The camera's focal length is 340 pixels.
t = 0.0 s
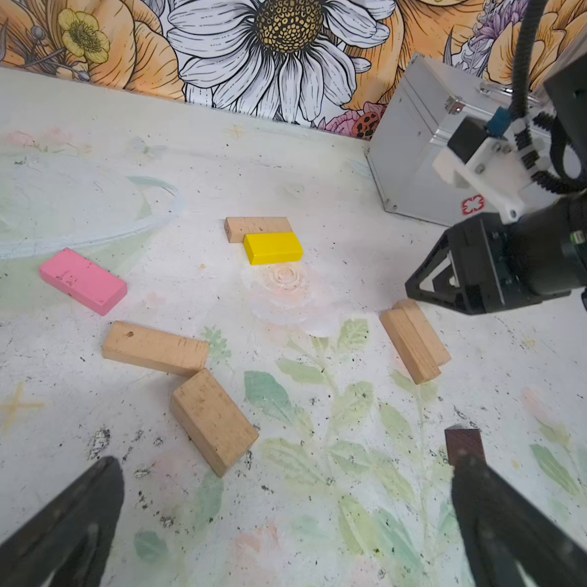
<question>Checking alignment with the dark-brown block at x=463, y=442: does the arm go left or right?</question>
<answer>right</answer>
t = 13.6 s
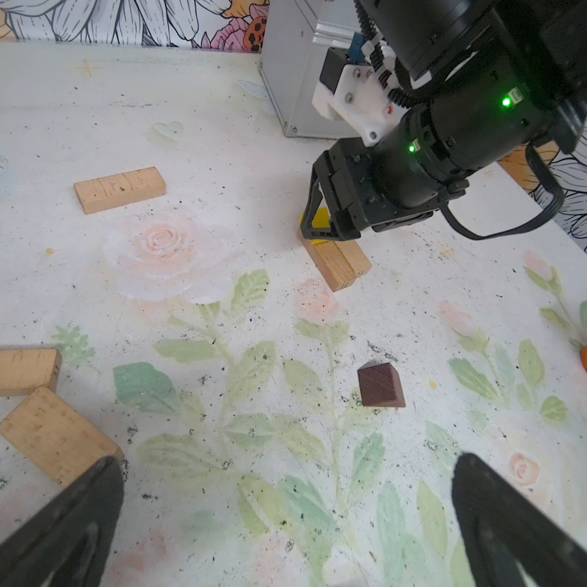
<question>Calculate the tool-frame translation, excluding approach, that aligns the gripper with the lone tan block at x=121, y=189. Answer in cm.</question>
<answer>15.2 left; 1.8 up</answer>
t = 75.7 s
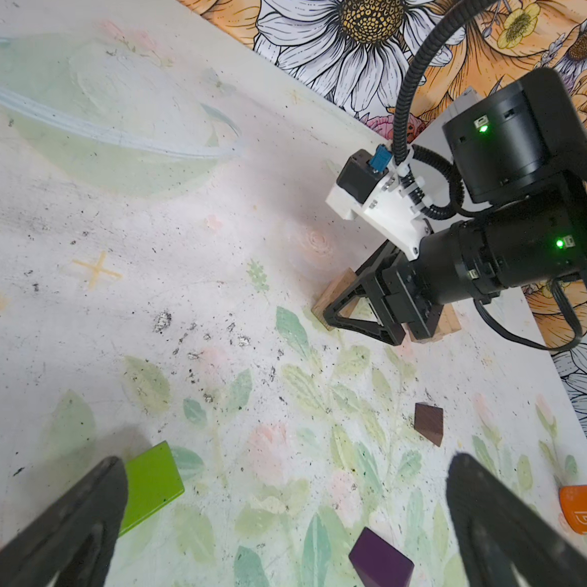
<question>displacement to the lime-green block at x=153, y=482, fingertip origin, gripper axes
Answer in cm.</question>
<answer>7.5 left; 9.2 down; 6.4 forward</answer>
